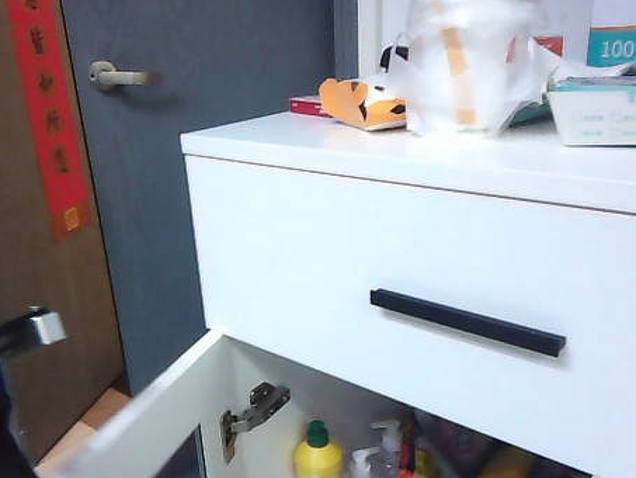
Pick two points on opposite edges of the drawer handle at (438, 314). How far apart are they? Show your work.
True span ≈ 14.5 cm
Opposite edges: (371, 296), (562, 347)
Apparent span = √((562 − 371)² + (347 − 296)²) = 198 px
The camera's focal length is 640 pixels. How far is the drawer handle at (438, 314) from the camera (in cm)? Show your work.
Distance = focal length × true span / apparent span = 640 × 14.5 / 198 = 46.9 cm
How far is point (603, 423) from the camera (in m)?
0.427
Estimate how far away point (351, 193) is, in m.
0.500
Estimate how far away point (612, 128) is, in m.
0.439
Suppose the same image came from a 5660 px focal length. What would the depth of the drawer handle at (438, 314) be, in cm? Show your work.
Distance = focal length × true span / apparent span = 5660 × 14.5 / 198 = 414.5 cm
